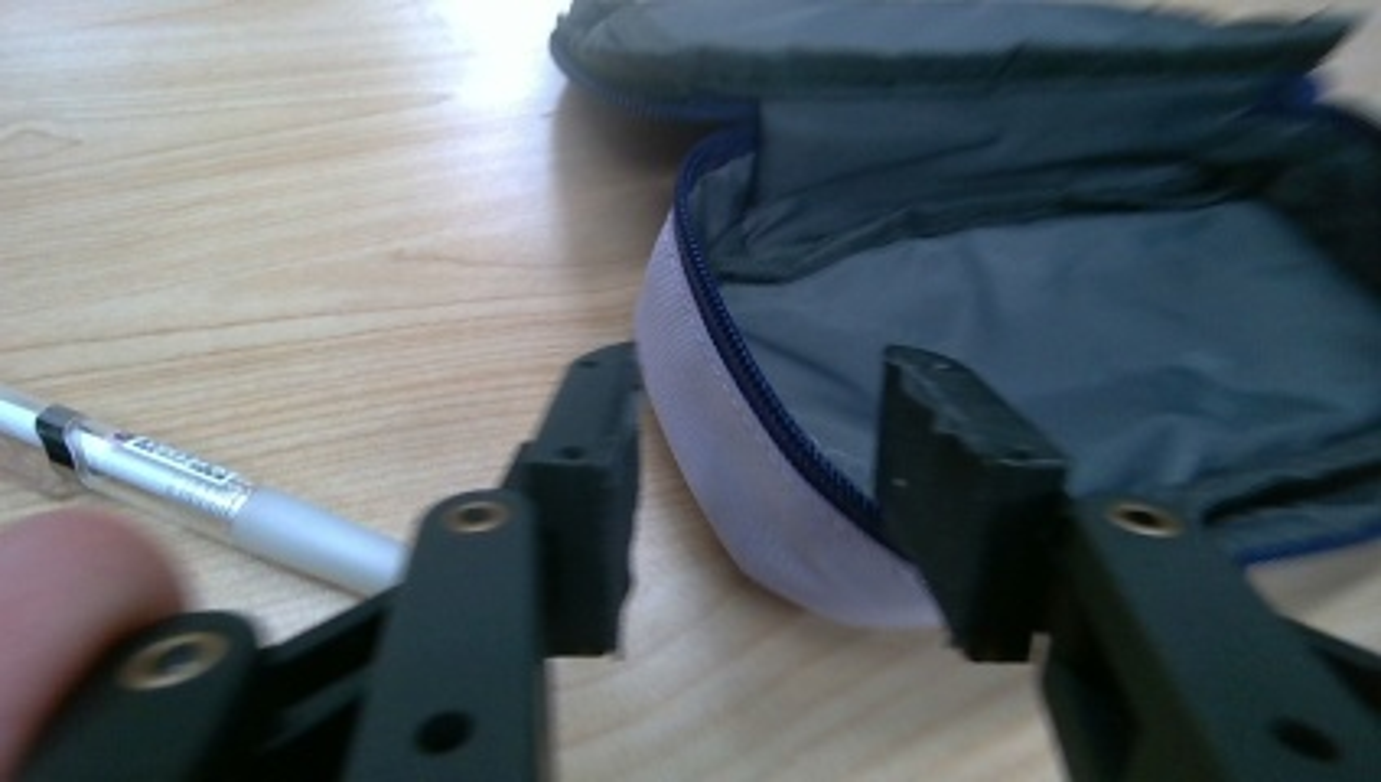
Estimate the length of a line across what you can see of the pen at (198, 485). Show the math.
Actual span ≈ 1.1 cm
Edge pixels: (184, 521), (207, 464)
Span in pixels = √((207 - 184)² + (521 - 464)²) = 61 px
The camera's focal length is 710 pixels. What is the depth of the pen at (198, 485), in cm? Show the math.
Distance from the camera = focal length × actual span / span in pixels = 710 × 1.1 / 61 = 12.8 cm
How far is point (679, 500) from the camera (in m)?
0.147
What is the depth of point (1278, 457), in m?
0.168
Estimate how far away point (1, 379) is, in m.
0.141
